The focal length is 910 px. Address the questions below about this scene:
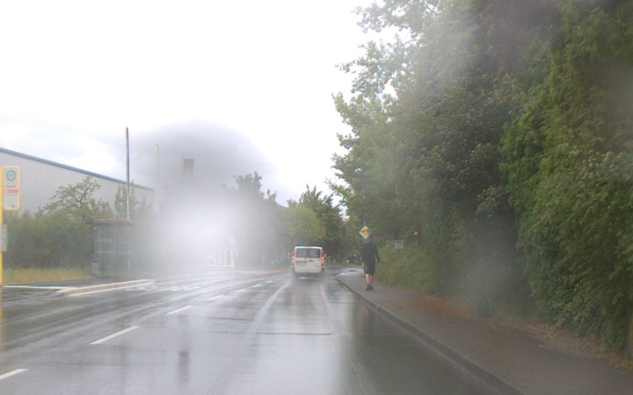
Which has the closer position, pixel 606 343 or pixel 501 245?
pixel 606 343

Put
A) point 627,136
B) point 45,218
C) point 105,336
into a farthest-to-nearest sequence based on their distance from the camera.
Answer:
point 45,218 → point 105,336 → point 627,136

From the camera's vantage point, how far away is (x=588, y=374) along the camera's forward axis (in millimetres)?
9687

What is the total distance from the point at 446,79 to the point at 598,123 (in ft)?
23.8

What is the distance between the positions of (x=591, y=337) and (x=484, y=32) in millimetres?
7728

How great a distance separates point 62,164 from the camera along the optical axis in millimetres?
50625

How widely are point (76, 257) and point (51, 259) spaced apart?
6.62 feet

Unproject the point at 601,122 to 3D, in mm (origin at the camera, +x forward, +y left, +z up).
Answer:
(11061, -3439, 863)

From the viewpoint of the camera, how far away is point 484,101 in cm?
1624

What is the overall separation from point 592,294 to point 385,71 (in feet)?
84.3

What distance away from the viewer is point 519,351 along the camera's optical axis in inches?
467

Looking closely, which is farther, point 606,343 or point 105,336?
point 105,336

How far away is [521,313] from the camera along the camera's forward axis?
16607 millimetres

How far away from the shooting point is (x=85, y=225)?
4271 cm

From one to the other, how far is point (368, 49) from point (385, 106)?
7.31m

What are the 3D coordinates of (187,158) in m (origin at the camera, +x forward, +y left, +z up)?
(63.74, 9.02, 2.59)

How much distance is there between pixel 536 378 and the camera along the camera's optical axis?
939cm

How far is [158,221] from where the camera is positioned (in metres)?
61.2

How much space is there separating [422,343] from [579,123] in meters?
5.44

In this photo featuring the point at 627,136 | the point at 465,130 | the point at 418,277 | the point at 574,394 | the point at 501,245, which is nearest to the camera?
the point at 574,394

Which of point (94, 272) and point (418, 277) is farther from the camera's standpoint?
point (94, 272)

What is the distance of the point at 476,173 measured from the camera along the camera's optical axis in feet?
53.6

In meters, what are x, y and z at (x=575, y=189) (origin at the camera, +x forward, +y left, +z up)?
(10.37, -2.94, 0.08)
